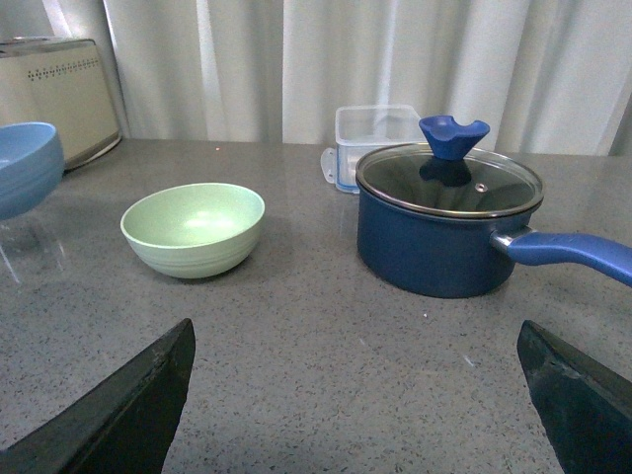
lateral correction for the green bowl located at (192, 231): Left
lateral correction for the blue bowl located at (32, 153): Left 25.6 centimetres
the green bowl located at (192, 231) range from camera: 42.8 centimetres
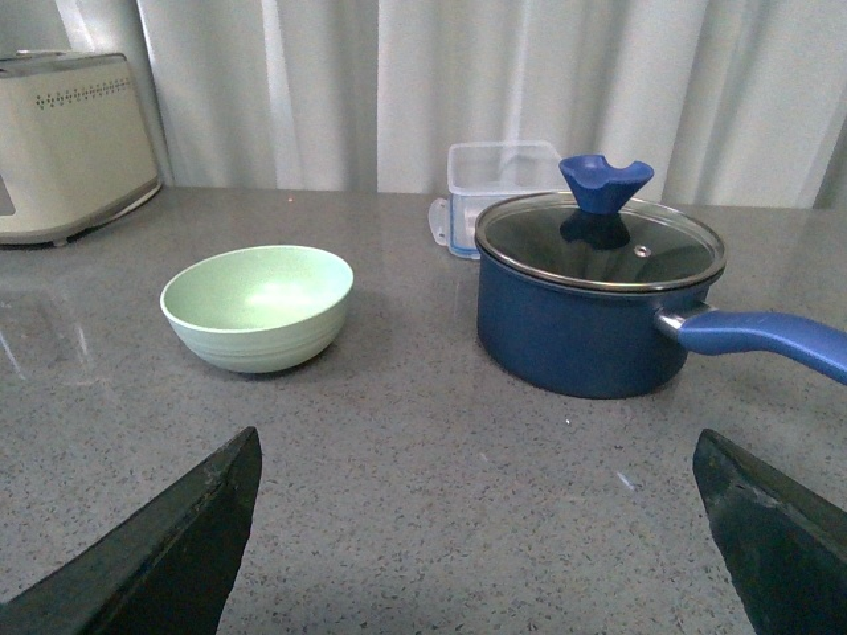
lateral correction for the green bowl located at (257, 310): Left
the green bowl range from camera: 42.9 centimetres
